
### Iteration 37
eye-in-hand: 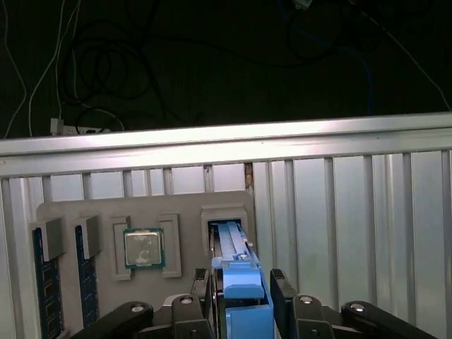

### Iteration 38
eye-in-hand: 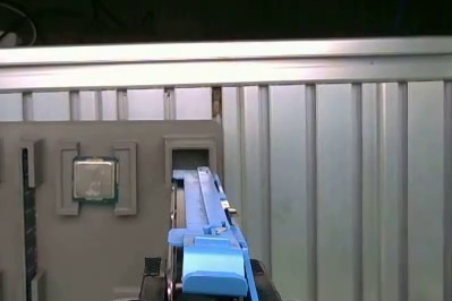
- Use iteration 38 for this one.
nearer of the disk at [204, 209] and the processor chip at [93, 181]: disk

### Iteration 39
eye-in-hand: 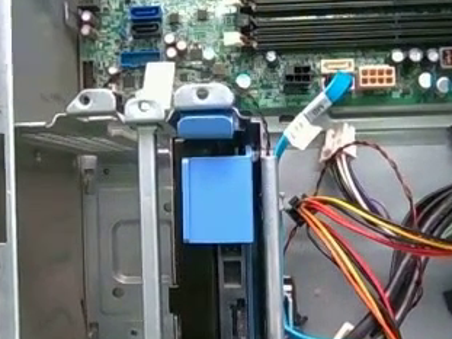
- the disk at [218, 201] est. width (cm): 2.1
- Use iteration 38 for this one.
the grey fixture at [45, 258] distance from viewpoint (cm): 37.3
